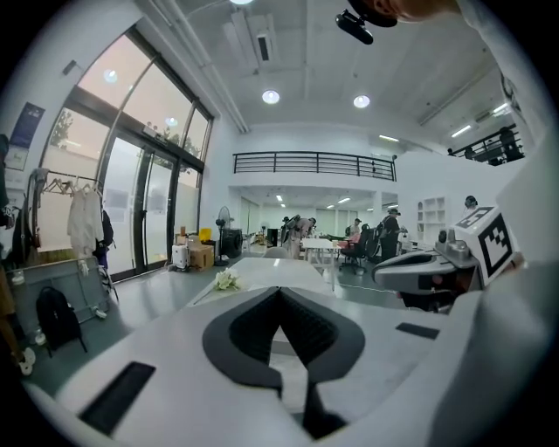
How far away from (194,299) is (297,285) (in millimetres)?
546

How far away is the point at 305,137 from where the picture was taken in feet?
14.563

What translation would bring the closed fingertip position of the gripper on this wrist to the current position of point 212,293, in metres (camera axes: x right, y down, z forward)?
(-0.322, 0.283, 0.438)

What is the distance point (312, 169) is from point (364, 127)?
9.542 ft

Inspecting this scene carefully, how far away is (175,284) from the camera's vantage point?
181.0 centimetres

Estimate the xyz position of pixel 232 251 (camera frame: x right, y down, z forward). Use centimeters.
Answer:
(-133.5, 83.4, 368.7)

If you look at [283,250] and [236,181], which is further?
[236,181]

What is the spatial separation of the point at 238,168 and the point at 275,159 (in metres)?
1.461

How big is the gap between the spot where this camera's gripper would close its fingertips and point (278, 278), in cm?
76.5

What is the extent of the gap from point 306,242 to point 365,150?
15.254ft

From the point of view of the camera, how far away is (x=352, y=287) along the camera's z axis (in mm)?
2155

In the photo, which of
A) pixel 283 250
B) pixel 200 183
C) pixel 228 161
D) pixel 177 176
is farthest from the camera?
pixel 228 161

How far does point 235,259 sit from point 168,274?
181.1 centimetres

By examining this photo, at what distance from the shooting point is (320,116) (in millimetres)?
4119

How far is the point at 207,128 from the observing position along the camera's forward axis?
3.343 metres

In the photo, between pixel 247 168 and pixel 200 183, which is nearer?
pixel 200 183

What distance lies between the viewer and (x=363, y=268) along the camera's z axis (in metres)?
2.860

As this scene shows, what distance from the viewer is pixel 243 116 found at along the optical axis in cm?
433.1

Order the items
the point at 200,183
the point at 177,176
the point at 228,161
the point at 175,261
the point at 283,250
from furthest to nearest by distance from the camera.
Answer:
the point at 228,161, the point at 200,183, the point at 177,176, the point at 175,261, the point at 283,250

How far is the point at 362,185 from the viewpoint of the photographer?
13.359 ft

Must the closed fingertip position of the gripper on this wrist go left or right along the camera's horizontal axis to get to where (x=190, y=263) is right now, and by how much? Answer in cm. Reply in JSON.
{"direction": "left", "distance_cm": 187.7}

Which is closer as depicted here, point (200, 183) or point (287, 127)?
point (200, 183)

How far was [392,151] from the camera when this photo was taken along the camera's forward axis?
4717 millimetres

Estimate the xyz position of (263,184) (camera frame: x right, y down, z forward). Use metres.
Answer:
(-0.531, -1.346, 4.462)

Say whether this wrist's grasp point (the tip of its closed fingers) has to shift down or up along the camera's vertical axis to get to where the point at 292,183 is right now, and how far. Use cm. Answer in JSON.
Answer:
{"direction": "up", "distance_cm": 139.8}

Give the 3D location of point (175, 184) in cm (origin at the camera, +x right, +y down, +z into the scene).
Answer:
(-232.6, -88.0, 249.5)

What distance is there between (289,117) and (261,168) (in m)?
2.311
